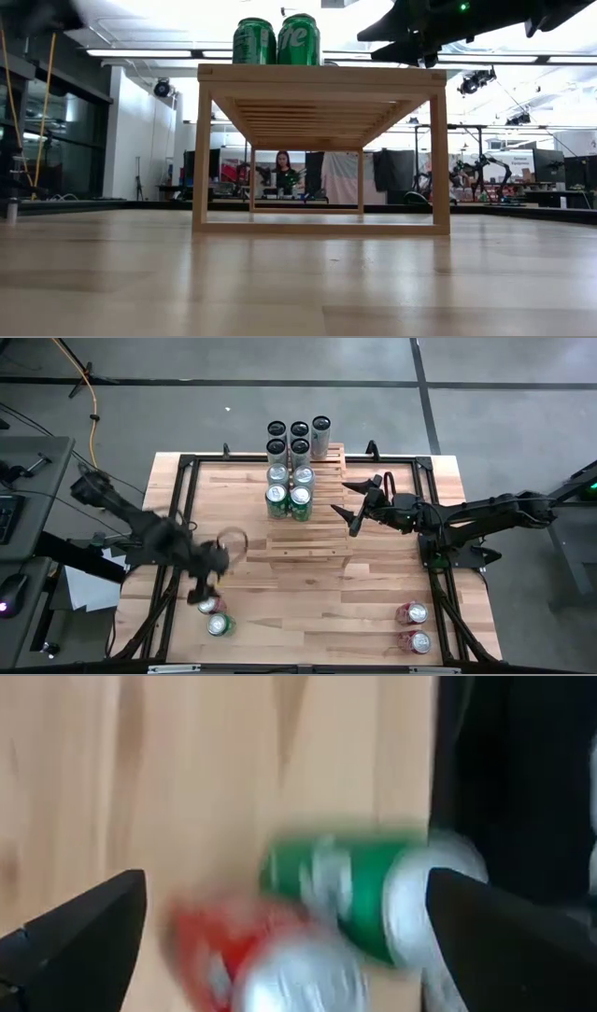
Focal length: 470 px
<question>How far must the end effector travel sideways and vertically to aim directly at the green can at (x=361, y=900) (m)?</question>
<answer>right 0.038 m; down 0.047 m</answer>
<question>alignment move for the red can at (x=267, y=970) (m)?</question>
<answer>left 0.003 m; down 0.056 m</answer>
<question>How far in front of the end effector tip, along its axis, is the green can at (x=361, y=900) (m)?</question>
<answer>around 0.075 m</answer>
